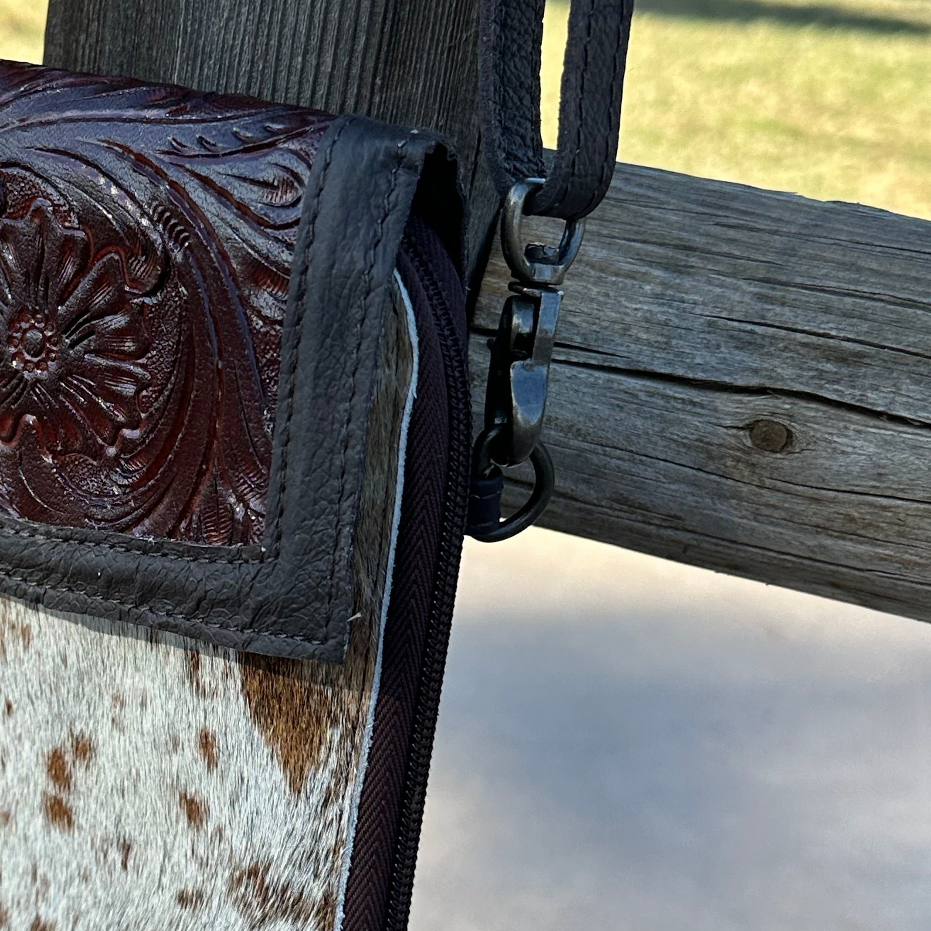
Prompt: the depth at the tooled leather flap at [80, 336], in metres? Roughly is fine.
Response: 0.45 metres.

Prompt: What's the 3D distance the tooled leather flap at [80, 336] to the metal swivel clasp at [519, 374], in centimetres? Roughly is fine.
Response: 7 centimetres.

